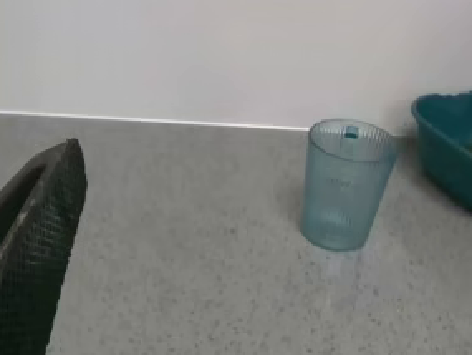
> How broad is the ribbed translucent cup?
6.9 centimeters.
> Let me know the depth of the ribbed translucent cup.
49.3 centimeters.
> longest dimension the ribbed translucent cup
12.7 centimeters.
